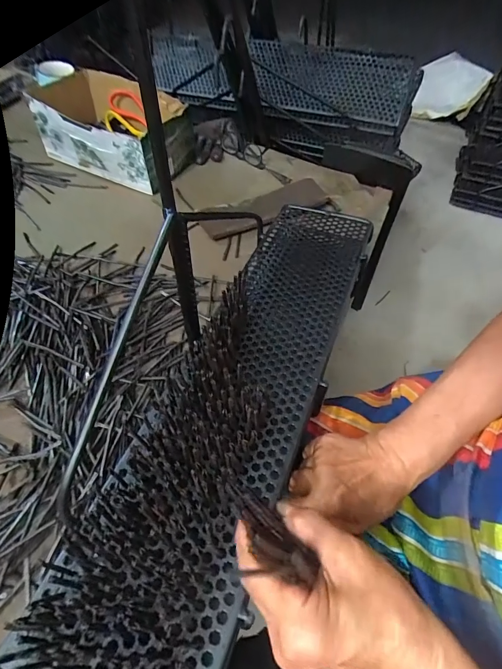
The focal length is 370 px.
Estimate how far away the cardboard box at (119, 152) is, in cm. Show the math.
Edge pixels: (24, 95), (195, 156)
True span ≈ 37.4 cm
Span in the image = √((195 − 24)² + (156 − 95)²) = 182 px
Depth = focal length × true span / span in the image = 370 × 37.4 / 182 = 76.0 cm
